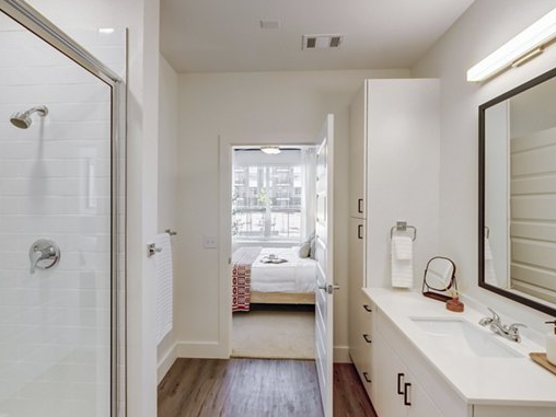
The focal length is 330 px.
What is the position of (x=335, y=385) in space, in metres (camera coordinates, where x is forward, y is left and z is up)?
(2.64, -0.45, -1.40)

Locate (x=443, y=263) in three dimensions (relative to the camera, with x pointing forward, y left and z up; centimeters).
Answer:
(229, -112, -37)

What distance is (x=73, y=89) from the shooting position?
1.60m

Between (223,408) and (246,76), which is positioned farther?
(246,76)

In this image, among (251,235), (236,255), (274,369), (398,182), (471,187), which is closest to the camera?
(471,187)

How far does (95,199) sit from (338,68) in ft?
7.55

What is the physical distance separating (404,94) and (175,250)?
2.30 m

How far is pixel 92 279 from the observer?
1.66 metres

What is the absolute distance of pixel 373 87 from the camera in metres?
2.42

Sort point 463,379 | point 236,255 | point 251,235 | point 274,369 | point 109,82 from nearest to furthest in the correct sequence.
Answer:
point 463,379 → point 109,82 → point 274,369 → point 236,255 → point 251,235

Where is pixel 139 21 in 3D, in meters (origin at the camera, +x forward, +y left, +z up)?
(1.67, 0.71, 0.96)

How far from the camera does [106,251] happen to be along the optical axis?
1.67 metres

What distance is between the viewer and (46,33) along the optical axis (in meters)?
1.26

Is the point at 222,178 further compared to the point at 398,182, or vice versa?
the point at 222,178

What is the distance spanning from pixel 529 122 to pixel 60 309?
7.96ft

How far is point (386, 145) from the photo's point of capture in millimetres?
2418

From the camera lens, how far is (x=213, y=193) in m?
3.04

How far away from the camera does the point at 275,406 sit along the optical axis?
2.33 meters

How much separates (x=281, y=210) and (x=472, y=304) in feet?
16.1

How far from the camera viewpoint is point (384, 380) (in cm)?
200

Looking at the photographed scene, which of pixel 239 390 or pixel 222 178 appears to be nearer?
pixel 239 390

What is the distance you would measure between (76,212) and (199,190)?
57.3 inches

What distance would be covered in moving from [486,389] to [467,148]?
4.69ft
